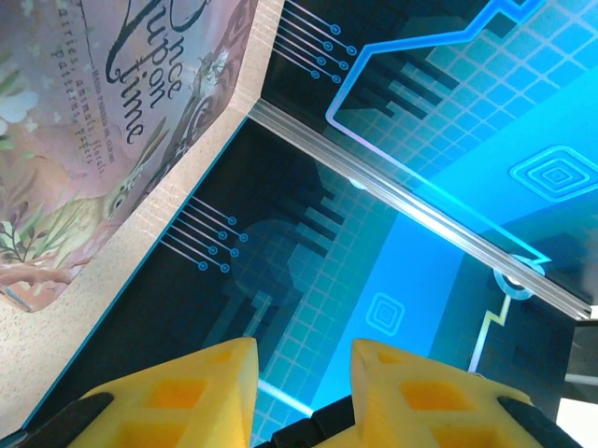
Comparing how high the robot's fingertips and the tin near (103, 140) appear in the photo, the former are lower.
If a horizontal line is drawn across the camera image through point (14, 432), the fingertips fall above it.
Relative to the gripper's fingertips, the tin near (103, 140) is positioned 7.3 cm left, 4.0 cm up and 6.2 cm forward.
